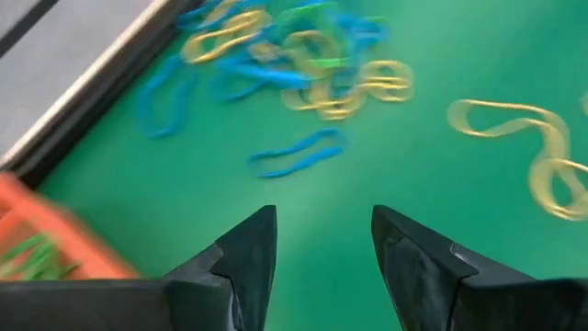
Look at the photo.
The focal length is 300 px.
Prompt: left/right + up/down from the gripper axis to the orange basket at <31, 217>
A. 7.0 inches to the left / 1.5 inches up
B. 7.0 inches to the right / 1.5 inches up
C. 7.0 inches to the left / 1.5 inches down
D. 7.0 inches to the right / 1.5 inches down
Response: C

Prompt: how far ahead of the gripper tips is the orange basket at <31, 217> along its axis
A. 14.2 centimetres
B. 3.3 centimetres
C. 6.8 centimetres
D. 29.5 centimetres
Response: C

